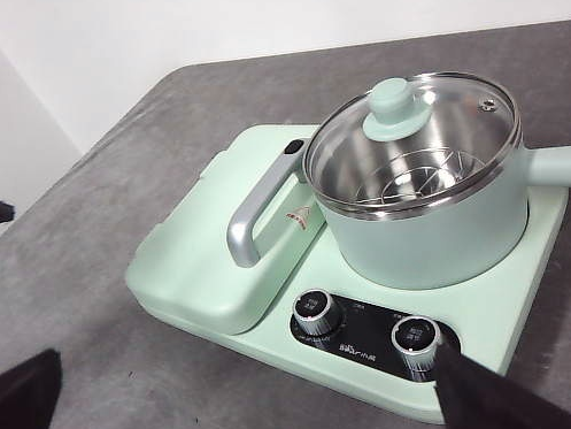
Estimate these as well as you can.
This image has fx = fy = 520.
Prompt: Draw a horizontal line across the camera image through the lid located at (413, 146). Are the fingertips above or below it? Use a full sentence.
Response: In the camera image, the fingertips are below the lid located at (413, 146).

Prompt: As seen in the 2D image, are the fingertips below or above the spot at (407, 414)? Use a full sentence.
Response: The fingertips appear above the spot at (407, 414) in the 2D image.

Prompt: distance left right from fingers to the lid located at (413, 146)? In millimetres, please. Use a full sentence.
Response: Compared with the fingertips, the lid located at (413, 146) sits off to the side by 128 millimetres to the right.

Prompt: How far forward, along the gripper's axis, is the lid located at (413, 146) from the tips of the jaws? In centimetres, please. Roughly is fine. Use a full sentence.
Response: The forward offset of the lid located at (413, 146) from the gripper's fingertips along the gripper's pointing direction is 30 centimetres.

